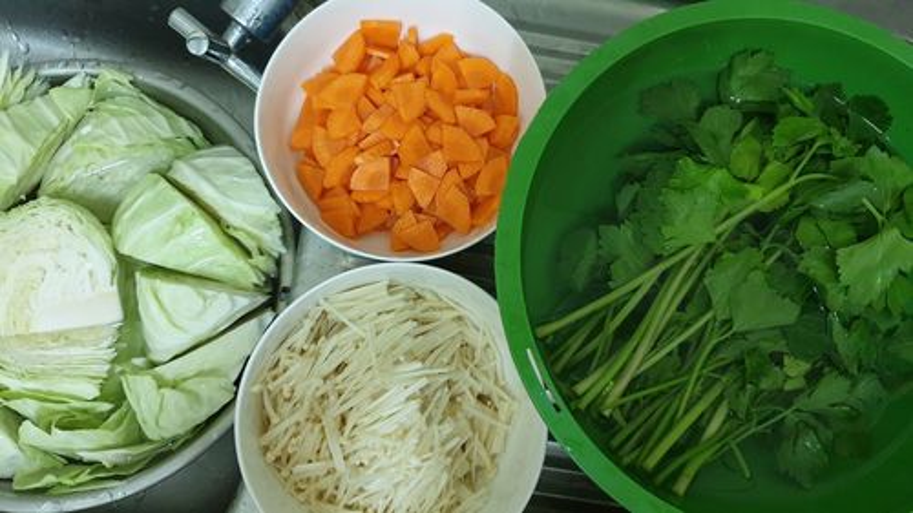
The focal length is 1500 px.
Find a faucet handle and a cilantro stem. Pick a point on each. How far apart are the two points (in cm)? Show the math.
Faucet handle: pixel (212, 48), depth ≈ 104.6 cm
Cilantro stem: pixel (654, 325), depth ≈ 88.5 cm
Difference in the image plane ≈ 34.1 cm
Depth difference = 104.6 − 88.5 = 16.1 cm
Straight-line distance = √(difference in the image plane² + depth difference²) = √(34.1² + 16.1²) = 37.7 cm
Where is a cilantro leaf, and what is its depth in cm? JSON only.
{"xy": [696, 203], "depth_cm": 86.7}
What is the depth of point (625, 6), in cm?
108.9
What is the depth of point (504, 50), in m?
1.026
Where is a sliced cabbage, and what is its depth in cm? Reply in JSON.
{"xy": [117, 146], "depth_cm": 101.8}
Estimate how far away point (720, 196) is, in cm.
87.5
